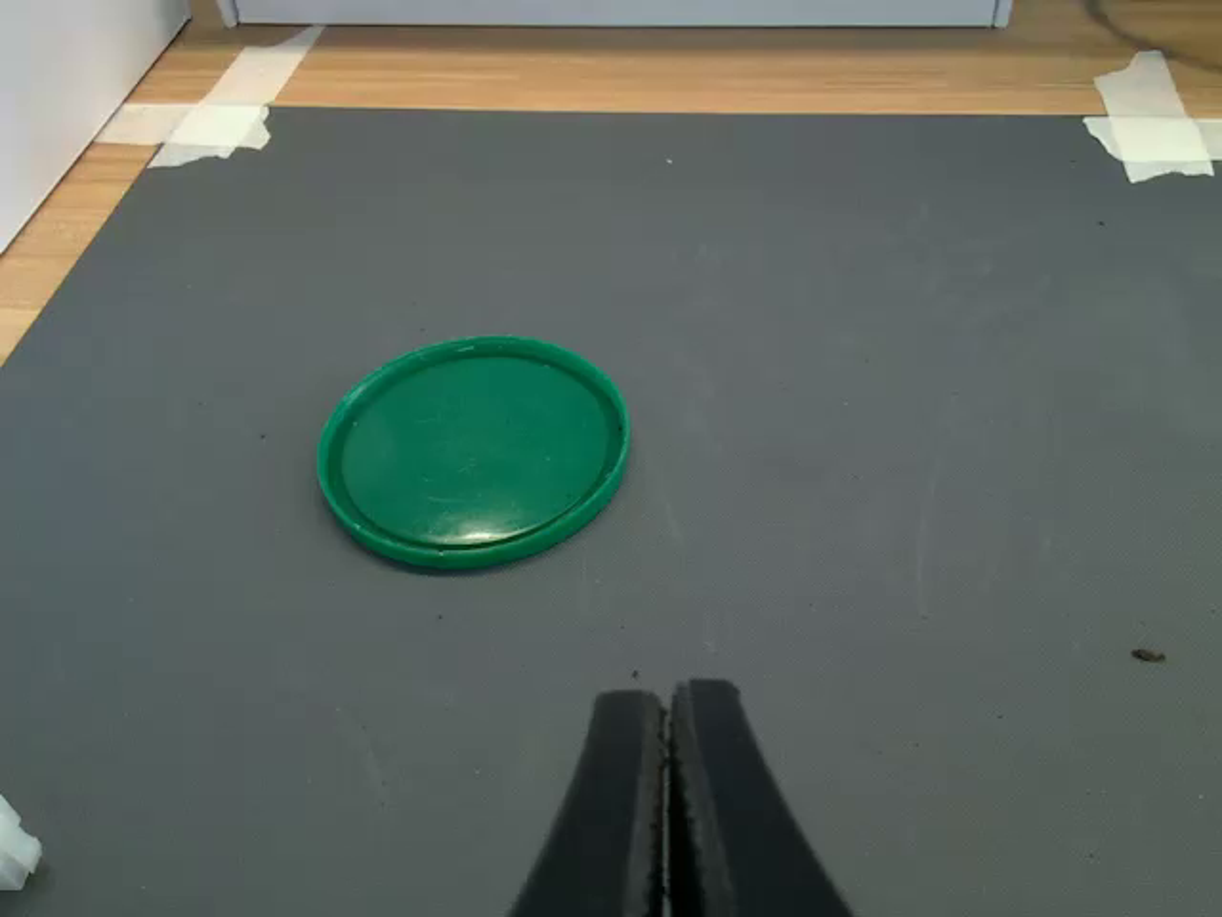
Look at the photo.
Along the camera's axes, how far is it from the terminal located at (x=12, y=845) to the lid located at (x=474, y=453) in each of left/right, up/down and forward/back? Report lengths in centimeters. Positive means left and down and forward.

(-8.5, -8.1, +8.5)

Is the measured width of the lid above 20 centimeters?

no

